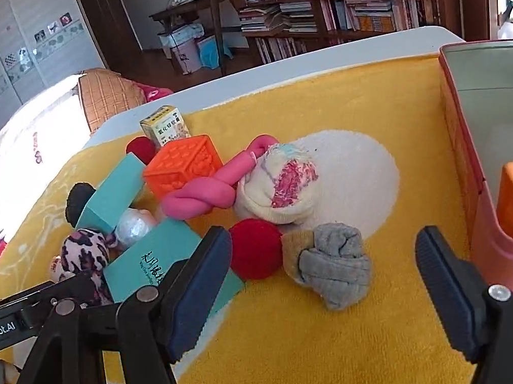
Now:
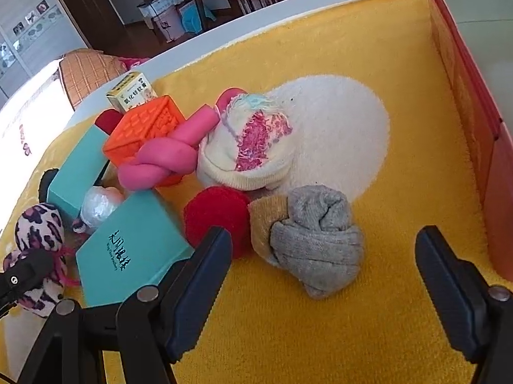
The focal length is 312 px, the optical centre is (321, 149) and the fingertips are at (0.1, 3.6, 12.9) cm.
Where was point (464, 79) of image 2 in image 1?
[461, 144]
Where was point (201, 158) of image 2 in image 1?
[240, 196]
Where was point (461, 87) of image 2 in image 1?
[459, 150]
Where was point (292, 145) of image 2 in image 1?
[317, 189]
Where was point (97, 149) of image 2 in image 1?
[134, 174]
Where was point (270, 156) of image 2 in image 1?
[300, 197]
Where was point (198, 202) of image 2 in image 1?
[237, 231]
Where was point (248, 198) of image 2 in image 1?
[280, 231]
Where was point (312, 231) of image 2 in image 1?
[333, 257]
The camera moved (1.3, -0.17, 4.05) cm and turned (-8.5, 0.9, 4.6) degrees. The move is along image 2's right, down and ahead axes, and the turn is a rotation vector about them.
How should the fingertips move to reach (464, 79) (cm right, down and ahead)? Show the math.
In image 1: (461, 144)
Lens distortion: too large to triangulate
Estimated depth: about 15.0 cm
Right of the camera: about 7.5 cm
Down from the camera: about -3.7 cm
From the fingertips = (right, down, depth) - fingertips = (7.5, -3.7, 15.0) - (0.1, 3.6, 12.9) = (7.4, -7.3, 2.1) cm
If I closed now, would that point be between the fingertips? no
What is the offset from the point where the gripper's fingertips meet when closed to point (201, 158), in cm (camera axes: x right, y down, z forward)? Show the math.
In image 1: (240, 196)
Lens distortion: too large to triangulate
Estimated depth: about 17.3 cm
Right of the camera: about -7.0 cm
Down from the camera: about 0.6 cm
From the fingertips = (right, down, depth) - fingertips = (-7.0, 0.6, 17.3) - (0.1, 3.6, 12.9) = (-7.1, -3.0, 4.4) cm
If I closed now, would that point be between the fingertips? no
